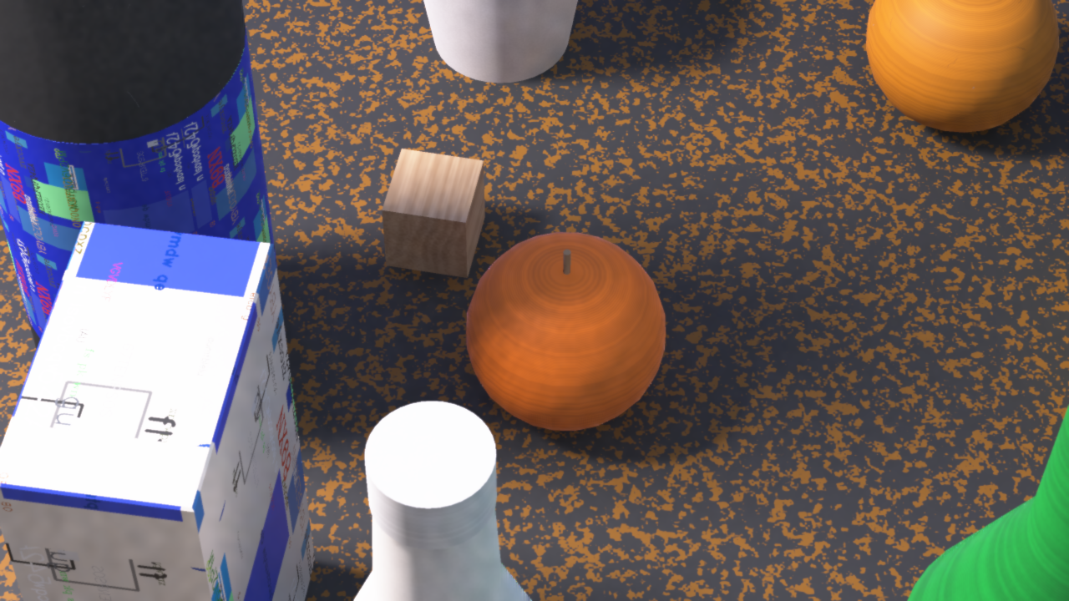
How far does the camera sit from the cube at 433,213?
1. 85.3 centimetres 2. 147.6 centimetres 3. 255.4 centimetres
1.
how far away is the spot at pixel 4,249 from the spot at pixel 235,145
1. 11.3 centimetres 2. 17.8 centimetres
2.
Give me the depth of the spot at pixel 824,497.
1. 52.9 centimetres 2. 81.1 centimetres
2.
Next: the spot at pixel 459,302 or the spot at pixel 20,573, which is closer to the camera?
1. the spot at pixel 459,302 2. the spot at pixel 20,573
2.
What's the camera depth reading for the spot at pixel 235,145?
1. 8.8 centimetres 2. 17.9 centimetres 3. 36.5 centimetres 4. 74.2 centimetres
4.
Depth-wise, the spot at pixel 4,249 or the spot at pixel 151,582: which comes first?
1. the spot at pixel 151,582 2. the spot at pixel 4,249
1.
